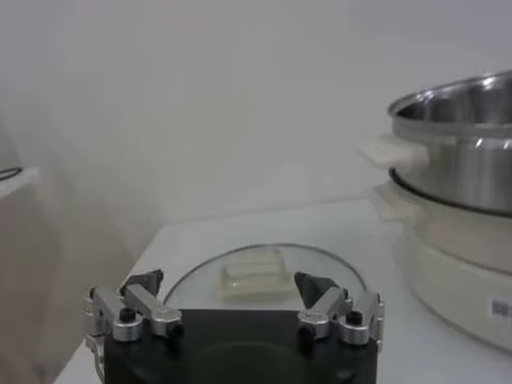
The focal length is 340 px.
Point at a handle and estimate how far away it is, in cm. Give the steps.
Location: (389, 152)
Edge pixels: (357, 147), (429, 156)
Span in pixels = sqrt((429 - 357)**2 + (156 - 147)**2) = 73 px
Physical span ~ 7.5 cm
Depth = focal length * physical span / span in pixels = 340 * 7.5 / 73 = 34.9 cm
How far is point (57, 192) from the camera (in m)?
0.833
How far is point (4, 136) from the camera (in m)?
0.800
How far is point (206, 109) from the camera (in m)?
0.690
